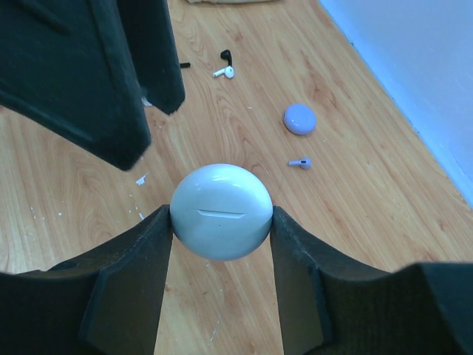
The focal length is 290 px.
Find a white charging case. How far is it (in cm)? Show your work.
Pixel: (220, 203)
Edges: (170, 212), (272, 212)
Apparent size = 272 − 170 = 102 px
Real size ≈ 4.7 cm
Distance from the camera = focal length × real size / apparent size = 290 × 4.7 / 102 = 13.4 cm
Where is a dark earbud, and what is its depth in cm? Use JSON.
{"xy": [225, 55], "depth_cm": 44.3}
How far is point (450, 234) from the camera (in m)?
0.440
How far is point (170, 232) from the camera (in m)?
0.138
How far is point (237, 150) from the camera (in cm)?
38.5
